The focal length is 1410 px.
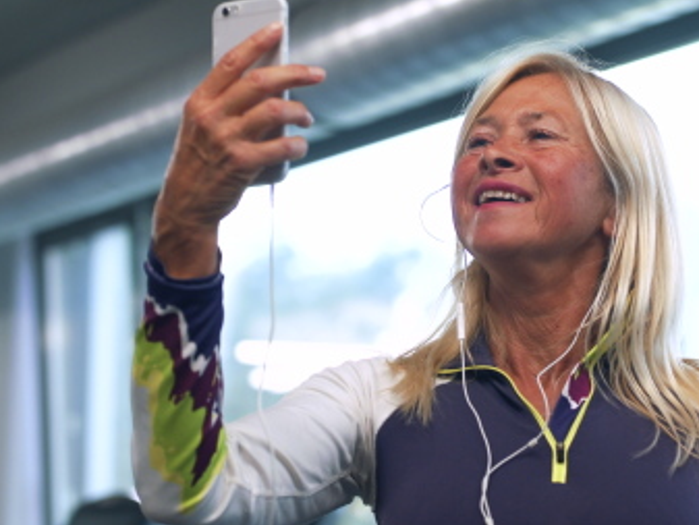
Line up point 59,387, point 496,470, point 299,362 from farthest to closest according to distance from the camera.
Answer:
1. point 59,387
2. point 299,362
3. point 496,470

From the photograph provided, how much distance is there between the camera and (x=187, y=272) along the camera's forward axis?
3.60 ft

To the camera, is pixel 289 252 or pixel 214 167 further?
pixel 289 252

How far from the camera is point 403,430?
1.34 meters

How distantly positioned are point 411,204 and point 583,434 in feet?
13.6

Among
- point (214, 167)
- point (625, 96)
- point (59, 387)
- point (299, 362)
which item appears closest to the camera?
point (214, 167)

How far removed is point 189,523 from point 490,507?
10.6 inches

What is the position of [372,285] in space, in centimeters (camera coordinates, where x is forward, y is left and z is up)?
(565, -9, -9)

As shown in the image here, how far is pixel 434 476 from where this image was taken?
1292mm

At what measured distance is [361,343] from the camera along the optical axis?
5625mm

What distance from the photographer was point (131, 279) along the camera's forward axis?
7.08m

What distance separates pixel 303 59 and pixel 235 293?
206 cm

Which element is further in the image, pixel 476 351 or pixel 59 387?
pixel 59 387

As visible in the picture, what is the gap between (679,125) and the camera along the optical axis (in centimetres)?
440

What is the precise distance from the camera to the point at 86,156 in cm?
543

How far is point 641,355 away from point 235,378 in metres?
4.98

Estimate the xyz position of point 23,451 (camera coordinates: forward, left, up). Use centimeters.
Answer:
(770, 176, -102)

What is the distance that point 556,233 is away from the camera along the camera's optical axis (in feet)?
4.68

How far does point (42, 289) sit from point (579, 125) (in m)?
6.69

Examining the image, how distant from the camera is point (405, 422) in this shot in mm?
1338

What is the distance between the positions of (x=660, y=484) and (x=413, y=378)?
0.87 ft

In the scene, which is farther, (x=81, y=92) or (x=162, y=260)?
(x=81, y=92)

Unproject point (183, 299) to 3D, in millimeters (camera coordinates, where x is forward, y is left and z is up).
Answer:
(1097, 128, -29)
